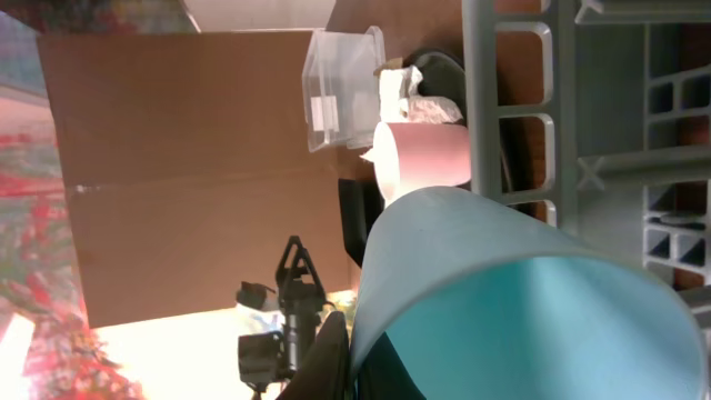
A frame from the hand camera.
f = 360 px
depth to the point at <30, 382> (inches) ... 91.1
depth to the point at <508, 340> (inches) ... 5.6
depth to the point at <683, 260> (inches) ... 6.3
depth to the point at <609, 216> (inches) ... 6.6
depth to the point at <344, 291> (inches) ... 46.1
